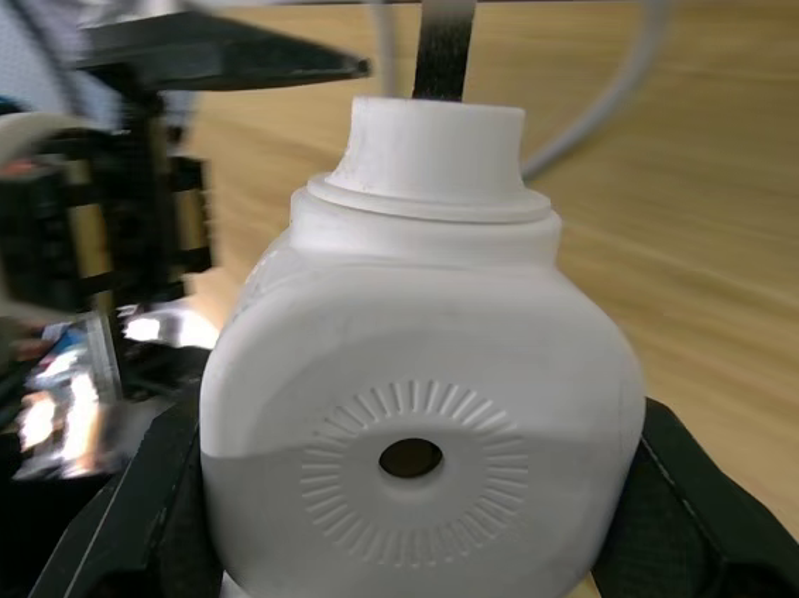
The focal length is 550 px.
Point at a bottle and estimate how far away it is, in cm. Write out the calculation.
Location: (424, 405)
Opposite edges: (214, 351), (641, 383)
Size in the image = sqrt((641 - 214)**2 + (383 - 351)**2) = 428 px
Physical size ~ 5.3 cm
Distance = focal length * physical size / size in the image = 550 * 5.3 / 428 = 6.8 cm
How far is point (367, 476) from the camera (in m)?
0.073
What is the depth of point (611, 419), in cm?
6.8
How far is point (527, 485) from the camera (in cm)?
7.2
